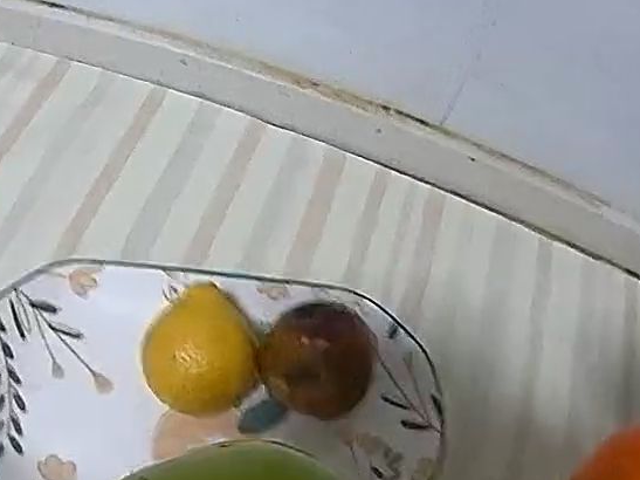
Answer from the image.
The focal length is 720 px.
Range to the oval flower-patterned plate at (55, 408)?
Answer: 15.7 inches
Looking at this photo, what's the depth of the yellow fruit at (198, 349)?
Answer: 14.5 inches
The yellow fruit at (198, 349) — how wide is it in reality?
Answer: 2.4 inches
